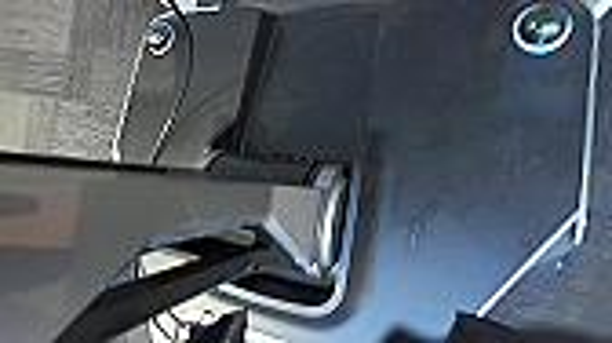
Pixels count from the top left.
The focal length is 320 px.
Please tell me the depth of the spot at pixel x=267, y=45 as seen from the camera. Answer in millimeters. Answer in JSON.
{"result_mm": 511}

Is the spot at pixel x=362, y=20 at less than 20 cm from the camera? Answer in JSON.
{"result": false}

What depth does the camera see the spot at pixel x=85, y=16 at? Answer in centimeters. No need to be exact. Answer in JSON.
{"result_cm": 94}

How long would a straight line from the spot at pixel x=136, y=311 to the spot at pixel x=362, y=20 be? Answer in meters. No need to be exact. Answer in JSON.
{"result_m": 0.47}

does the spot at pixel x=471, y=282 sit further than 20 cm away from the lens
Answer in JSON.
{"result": true}

